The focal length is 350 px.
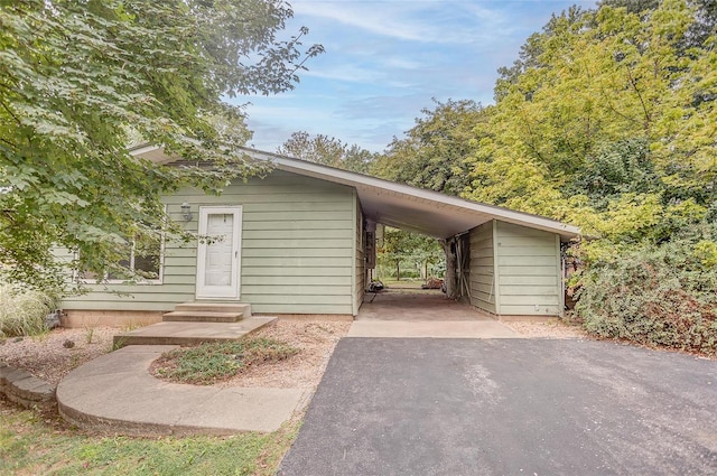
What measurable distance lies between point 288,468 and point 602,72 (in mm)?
11241

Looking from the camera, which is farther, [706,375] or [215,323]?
[215,323]

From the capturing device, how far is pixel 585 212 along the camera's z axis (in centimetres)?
684

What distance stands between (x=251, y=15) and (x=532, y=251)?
19.0 feet

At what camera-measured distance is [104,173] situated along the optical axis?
9.59ft

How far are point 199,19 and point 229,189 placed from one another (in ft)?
11.4

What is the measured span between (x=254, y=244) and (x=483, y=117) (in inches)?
474

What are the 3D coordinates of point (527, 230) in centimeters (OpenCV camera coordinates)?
(308, -14, 646)

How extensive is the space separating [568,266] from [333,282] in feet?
17.4

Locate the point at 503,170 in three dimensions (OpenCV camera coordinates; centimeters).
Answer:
(423, -196, 1031)

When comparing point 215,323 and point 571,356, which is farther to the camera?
point 215,323

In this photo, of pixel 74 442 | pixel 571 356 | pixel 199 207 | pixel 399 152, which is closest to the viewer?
pixel 74 442

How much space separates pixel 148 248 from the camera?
4.54 m

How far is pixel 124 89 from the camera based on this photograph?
297 centimetres

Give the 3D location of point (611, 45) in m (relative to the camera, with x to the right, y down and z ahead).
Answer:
(6.61, -5.04, 9.24)

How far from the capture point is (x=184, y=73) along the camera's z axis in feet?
11.2

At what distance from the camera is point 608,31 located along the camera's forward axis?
1018 cm

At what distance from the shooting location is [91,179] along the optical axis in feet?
9.04

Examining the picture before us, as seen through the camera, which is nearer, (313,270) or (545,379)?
(545,379)

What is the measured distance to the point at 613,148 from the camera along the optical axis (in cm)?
819

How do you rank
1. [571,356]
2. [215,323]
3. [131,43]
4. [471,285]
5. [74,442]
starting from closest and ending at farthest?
[74,442] → [131,43] → [571,356] → [215,323] → [471,285]

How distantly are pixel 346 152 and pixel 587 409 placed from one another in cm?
2396

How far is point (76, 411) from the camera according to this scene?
103 inches
